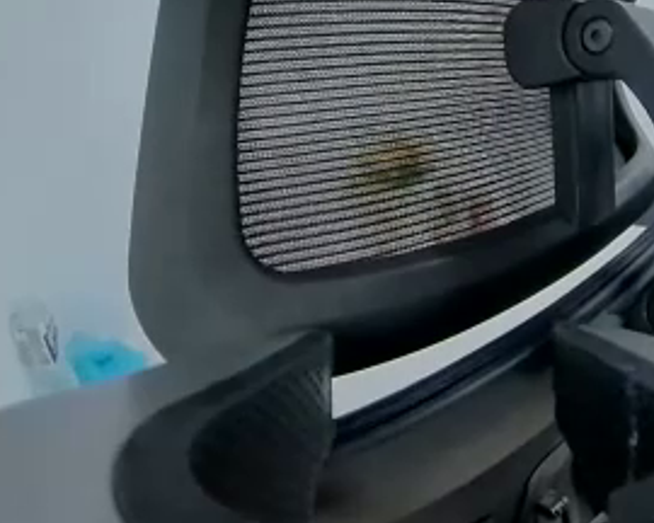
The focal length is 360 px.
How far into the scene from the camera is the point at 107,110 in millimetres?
631

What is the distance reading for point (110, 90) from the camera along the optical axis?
61.9 centimetres

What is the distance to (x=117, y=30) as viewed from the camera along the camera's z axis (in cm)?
58.0

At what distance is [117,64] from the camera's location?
1.988 ft

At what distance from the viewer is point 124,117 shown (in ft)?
2.127

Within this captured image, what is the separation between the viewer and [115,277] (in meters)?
0.749
